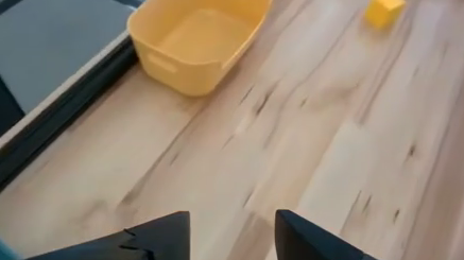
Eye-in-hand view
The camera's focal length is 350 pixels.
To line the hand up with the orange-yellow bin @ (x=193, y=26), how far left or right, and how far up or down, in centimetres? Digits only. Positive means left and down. 2, -7
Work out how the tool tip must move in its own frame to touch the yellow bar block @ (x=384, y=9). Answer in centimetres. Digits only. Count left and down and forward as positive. -21, -9, 36
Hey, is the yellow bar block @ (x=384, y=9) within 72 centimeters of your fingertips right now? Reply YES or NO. YES
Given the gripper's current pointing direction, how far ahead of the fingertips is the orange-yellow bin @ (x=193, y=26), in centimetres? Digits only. 35
